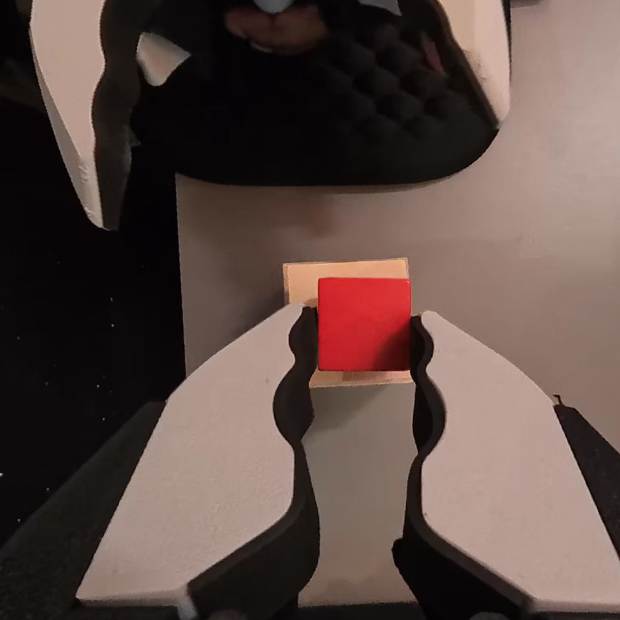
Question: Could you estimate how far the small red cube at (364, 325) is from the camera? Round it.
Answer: 13 cm

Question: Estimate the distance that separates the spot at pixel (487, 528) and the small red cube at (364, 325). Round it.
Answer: 7 cm

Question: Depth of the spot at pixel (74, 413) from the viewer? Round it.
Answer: 26 cm

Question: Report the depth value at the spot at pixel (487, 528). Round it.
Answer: 7 cm

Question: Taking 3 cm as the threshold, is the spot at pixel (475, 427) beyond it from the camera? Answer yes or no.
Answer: Yes

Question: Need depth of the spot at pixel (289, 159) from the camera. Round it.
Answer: 24 cm

